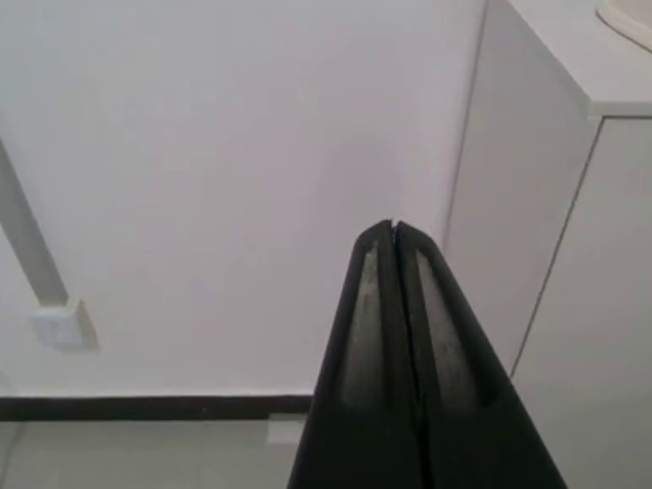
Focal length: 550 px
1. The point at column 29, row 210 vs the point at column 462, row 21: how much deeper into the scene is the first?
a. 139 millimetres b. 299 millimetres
a. 139 millimetres
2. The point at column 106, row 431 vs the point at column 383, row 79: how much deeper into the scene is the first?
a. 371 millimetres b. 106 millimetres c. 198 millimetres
a. 371 millimetres
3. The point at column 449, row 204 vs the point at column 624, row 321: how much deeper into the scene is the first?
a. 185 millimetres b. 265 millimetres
b. 265 millimetres
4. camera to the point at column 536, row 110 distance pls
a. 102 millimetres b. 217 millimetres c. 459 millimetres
c. 459 millimetres
